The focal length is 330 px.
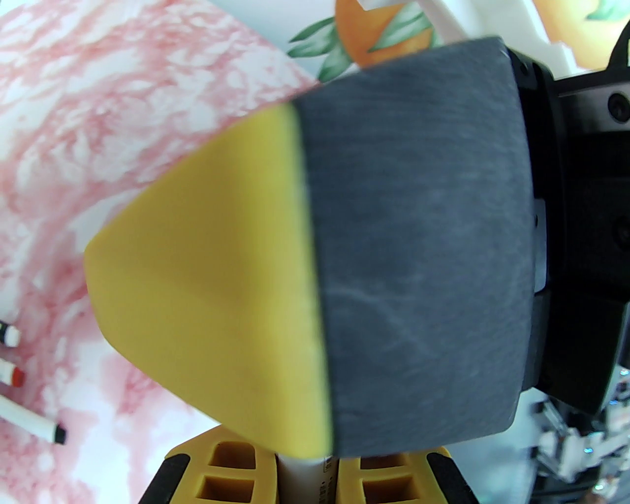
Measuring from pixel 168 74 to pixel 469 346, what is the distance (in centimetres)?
40.1

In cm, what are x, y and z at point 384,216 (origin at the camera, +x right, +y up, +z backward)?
(0.7, 0.3, -2.8)

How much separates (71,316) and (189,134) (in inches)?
8.26

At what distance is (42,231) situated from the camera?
195mm

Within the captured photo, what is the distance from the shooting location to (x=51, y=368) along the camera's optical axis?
0.167 metres

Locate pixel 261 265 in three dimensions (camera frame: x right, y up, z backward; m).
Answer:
(-0.004, -0.001, -0.027)

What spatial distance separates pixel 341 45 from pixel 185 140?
1.069ft

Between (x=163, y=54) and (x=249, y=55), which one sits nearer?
(x=163, y=54)

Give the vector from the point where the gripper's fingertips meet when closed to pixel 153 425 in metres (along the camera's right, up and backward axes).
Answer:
(-0.105, -0.078, -0.105)

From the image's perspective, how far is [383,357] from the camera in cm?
3.0

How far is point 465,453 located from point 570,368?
445 millimetres

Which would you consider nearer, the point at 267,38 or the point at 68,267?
the point at 68,267

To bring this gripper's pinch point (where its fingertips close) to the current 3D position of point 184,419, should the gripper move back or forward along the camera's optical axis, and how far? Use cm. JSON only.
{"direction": "forward", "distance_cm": 12.0}

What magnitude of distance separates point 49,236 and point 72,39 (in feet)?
0.888

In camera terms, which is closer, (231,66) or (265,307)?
(265,307)

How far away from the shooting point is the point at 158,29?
1.097 ft

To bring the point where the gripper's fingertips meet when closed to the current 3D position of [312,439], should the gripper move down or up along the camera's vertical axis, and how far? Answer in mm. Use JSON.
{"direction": "up", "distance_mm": 27}

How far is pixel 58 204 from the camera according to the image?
0.686ft

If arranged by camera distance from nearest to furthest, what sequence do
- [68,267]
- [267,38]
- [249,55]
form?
[68,267]
[249,55]
[267,38]

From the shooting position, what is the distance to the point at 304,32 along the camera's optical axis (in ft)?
1.503

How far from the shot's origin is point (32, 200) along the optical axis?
0.639 feet

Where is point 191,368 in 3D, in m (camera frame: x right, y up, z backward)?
(-0.013, -0.013, -0.034)

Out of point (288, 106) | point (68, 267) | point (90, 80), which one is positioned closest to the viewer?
point (288, 106)

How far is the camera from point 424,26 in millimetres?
382

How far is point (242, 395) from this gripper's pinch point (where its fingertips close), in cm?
6.9

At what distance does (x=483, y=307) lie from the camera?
1.24 inches

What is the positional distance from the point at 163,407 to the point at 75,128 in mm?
257
